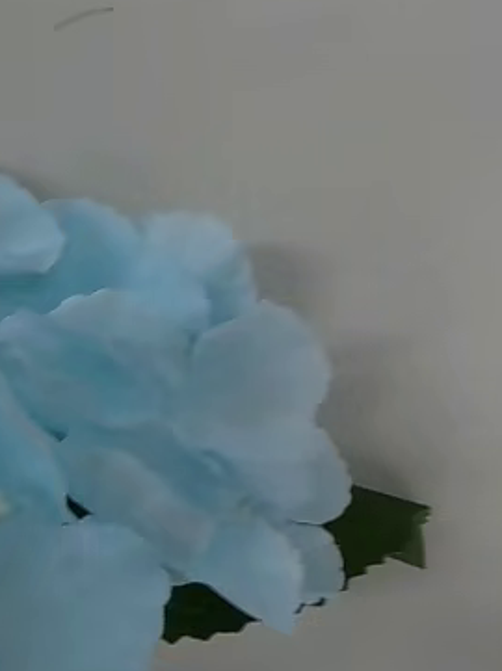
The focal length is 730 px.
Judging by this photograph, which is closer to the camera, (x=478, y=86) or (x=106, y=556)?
(x=106, y=556)

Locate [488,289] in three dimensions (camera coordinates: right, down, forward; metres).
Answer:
(0.059, -0.012, 0.180)

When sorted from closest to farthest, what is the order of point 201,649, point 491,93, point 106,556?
point 106,556
point 491,93
point 201,649

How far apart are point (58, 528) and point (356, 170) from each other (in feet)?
0.360

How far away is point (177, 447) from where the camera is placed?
0.134 m

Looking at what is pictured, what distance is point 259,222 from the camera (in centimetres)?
18.8

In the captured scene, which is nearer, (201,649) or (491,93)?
(491,93)

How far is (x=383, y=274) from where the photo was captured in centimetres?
18.4

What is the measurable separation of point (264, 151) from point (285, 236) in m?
0.022

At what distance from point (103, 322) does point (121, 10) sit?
0.309ft

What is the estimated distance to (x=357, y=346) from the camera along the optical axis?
18.8cm

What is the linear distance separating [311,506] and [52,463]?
2.11 inches

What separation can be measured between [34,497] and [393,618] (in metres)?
0.119

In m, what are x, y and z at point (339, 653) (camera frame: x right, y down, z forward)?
(0.025, 0.091, 0.204)

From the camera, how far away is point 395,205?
0.181 metres

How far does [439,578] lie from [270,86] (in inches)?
5.39

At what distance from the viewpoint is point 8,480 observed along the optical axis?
12.3cm

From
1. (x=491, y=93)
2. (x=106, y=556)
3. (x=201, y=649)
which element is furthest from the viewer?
(x=201, y=649)

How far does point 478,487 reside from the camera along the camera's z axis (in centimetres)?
18.8

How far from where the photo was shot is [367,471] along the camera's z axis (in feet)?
0.634

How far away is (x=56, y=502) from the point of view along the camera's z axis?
123mm

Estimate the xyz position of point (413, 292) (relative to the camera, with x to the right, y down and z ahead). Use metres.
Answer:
(0.041, -0.011, 0.183)

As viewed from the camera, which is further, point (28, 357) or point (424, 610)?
point (424, 610)
